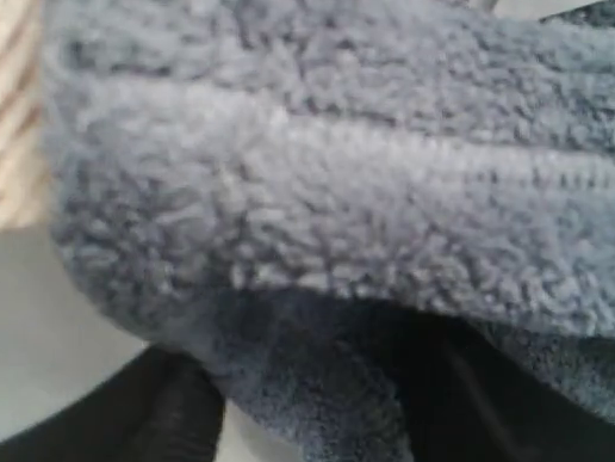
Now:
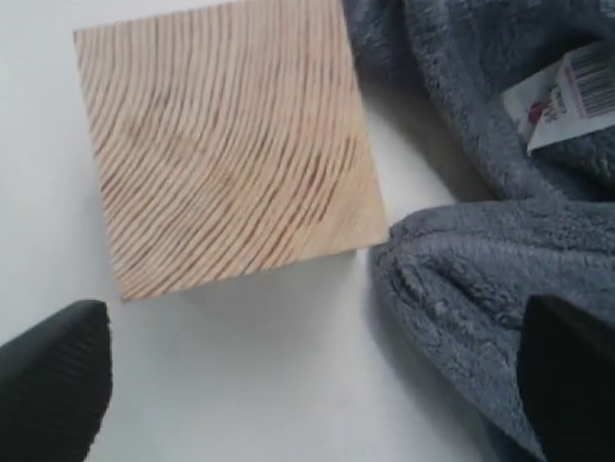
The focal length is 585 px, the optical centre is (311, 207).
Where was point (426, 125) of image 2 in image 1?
out of view
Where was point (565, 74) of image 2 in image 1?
out of view
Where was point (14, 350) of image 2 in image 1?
on the gripper
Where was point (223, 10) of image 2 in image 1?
out of view
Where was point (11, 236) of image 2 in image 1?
out of view
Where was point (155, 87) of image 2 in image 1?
out of view
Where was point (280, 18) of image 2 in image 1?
out of view
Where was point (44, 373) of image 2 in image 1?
on the gripper
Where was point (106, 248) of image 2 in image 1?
out of view
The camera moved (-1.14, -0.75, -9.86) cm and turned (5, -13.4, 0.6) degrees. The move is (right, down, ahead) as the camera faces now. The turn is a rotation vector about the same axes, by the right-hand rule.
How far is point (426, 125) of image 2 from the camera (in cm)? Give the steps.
Match in image 1: out of view, so can't triangulate
Depth ~ 25.1 cm
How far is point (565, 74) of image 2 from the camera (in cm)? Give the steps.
Match in image 1: out of view, so can't triangulate
Depth ~ 21.4 cm
